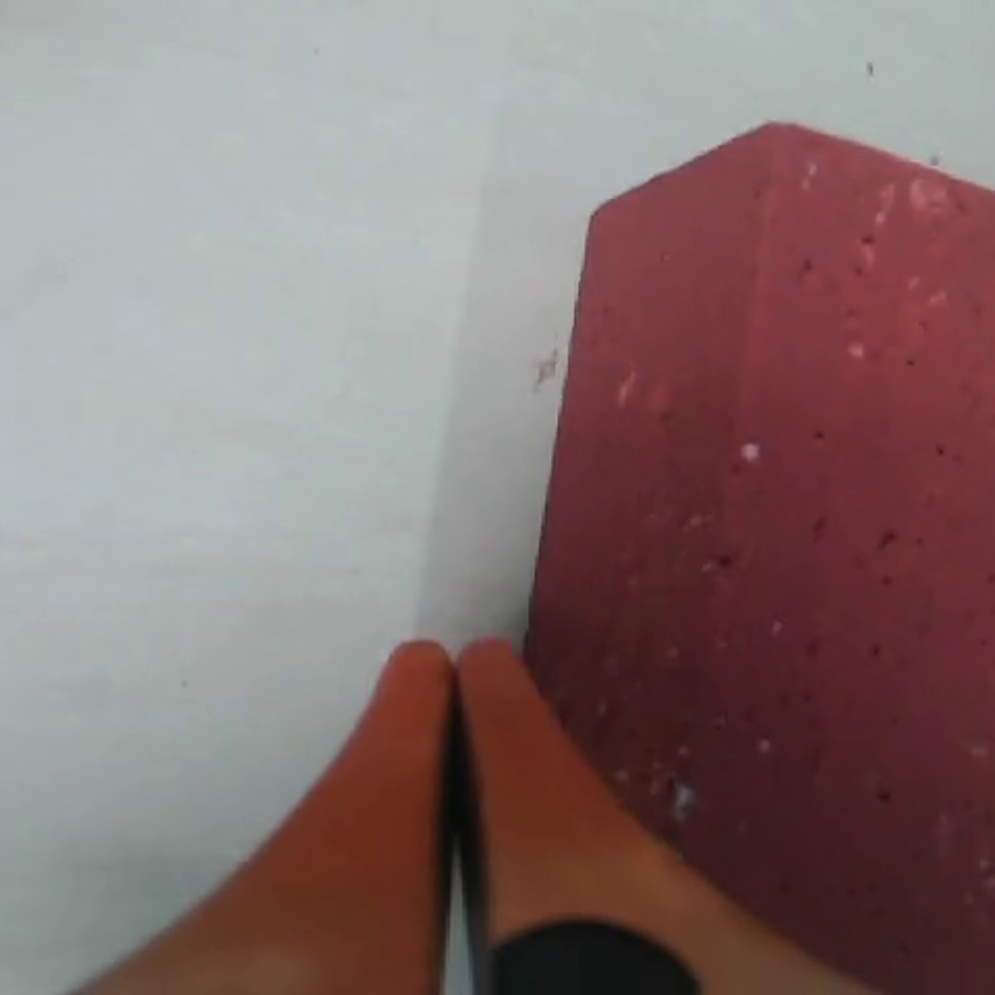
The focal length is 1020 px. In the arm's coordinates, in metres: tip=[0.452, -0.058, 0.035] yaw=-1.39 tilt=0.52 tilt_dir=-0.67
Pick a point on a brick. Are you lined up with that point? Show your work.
Brick: at (821, 620)
Where the gripper would land: (337, 644)
Error right in the picture ~ 0.052 m
Error up in the picture ~ 0.009 m
Picture right, in the arm's axes = (cos(yaw), sin(yaw)) = (cos(-1.39), sin(-1.39)) = (0.180, -0.984)
Picture up, in the arm's axes = (-sin(yaw), cos(yaw)) = (0.984, 0.180)
Move = error right * picture right + error up * picture up = 0.052 * (0.180, -0.984) + 0.009 * (0.984, 0.180) = (0.018, -0.050) m
Goal = tip + move = (0.452, -0.058) + (0.018, -0.050) = (0.470, -0.108) m
Distance to move = sqrt(0.018**2 + (-0.050)**2) = 0.053 m
Lined up (within 0.02 m)? 0.053 >= 0.02, so no
